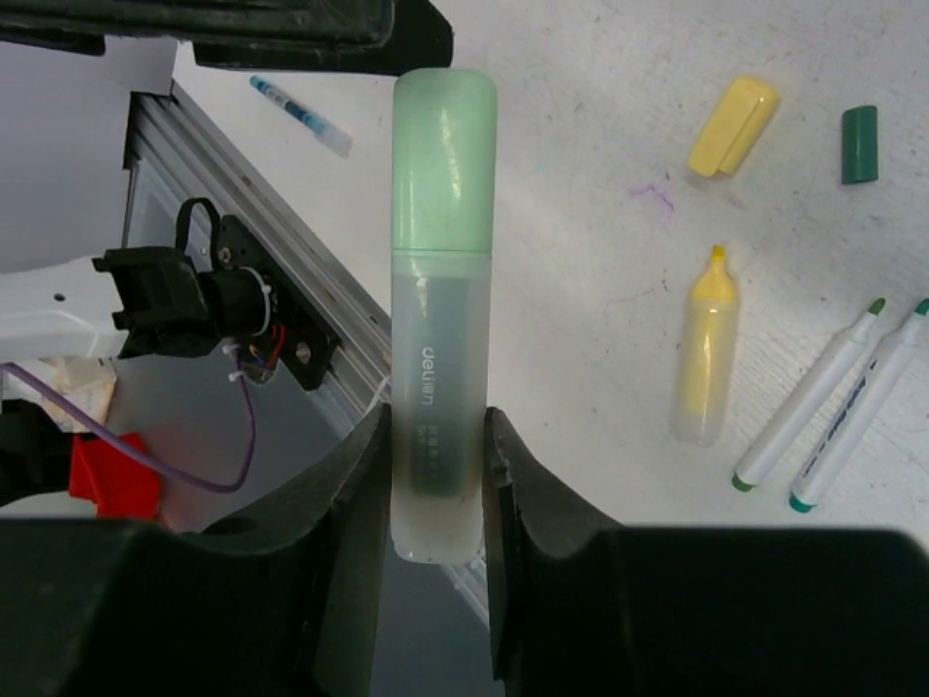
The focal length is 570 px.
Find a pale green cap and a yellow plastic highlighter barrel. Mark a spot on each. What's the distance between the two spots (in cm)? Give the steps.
Pale green cap: at (443, 108), depth: about 12.3 cm
Yellow plastic highlighter barrel: at (707, 347), depth: about 28.6 cm
Offset across the image: about 13.6 cm
Depth offset = 28.6 - 12.3 = 16.3 cm
Total distance = sqrt(offset across the image^2 + depth offset^2) = sqrt(13.6^2 + 16.3^2) = 21.2 cm
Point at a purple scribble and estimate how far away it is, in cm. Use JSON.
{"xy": [653, 189], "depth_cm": 30.2}
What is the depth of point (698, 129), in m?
0.283
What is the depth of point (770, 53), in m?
0.258
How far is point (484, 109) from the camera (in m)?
0.124
